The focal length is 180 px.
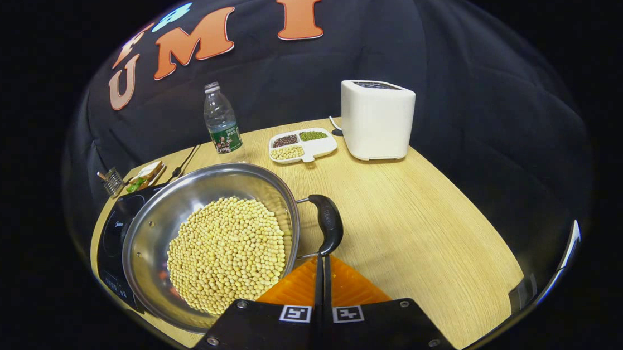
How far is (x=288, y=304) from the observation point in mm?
70

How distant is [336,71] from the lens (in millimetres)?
588

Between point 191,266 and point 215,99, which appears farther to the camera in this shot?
point 215,99

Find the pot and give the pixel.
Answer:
(211, 243)

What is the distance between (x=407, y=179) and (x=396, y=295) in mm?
234

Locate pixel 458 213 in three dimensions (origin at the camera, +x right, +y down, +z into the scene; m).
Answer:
(0.239, 0.070, 0.212)

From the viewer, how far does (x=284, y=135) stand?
483mm

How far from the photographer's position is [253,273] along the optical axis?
0.564 feet

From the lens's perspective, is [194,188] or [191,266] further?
[194,188]

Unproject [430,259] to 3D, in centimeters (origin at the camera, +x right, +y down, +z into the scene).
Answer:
(15.0, 12.3, 16.5)

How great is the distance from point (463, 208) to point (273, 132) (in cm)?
55.1

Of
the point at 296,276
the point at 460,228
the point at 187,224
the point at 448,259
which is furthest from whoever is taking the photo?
the point at 187,224

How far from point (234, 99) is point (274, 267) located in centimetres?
64.8

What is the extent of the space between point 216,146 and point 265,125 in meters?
0.375

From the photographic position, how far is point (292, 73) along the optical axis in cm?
56.5

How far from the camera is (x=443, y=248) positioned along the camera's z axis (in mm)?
172

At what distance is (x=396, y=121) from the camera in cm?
28.8

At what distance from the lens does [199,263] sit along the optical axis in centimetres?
17.9

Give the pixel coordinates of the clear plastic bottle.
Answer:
(221, 120)
